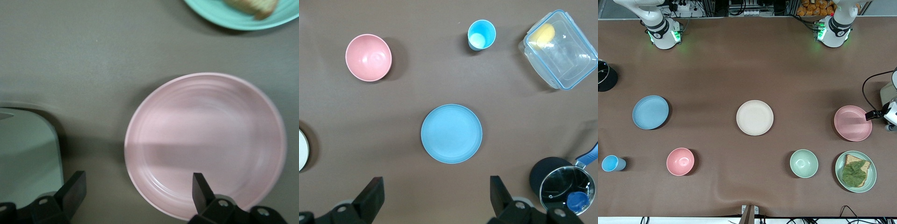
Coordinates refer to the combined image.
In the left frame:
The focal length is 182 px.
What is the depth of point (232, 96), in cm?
23.3
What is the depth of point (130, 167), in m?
0.234
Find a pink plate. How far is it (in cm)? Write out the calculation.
Location: (206, 145)
Endpoints: (125, 158), (285, 131)
Span in the image = √((285 - 125)² + (158 - 131)²) = 162 px
Actual span ≈ 21.2 cm
Depth = focal length × actual span / span in the image = 182 × 21.2 / 162 = 23.8 cm
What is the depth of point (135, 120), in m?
0.227
